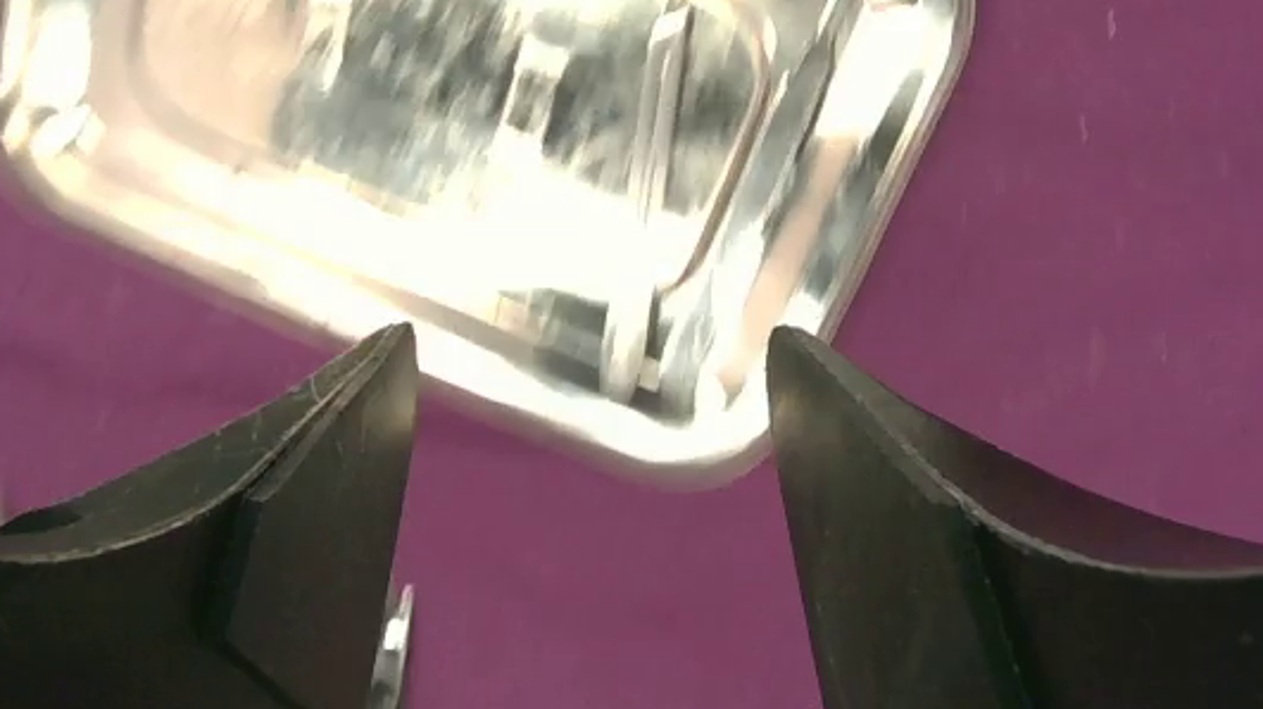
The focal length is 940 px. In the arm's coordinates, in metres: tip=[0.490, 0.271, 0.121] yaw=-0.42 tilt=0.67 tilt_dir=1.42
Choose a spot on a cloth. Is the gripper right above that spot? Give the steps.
Cloth: pixel (1107, 279)
Going straight down, the gripper lands at: (675, 219)
Offset right in the picture ≈ 0.107 m
Offset up in the picture ≈ -0.011 m
Picture right, in the arm's axes = (cos(yaw), sin(yaw)) = (cos(-0.42), sin(-0.42)) = (0.913, -0.408)
Picture up, in the arm's axes = (-sin(yaw), cos(yaw)) = (0.408, 0.913)
Move = offset right × picture right + offset up × picture up = 0.107 × (0.913, -0.408) + (-0.011) × (0.408, 0.913) = (0.093, -0.054) m
Target = tip + move = (0.490, 0.271) + (0.093, -0.054) = (0.583, 0.217) m
Distance to move = √(0.093² + (-0.054)²) = 0.108 m
Lined up (within 0.02 m)? 0.108 ≥ 0.02, so no
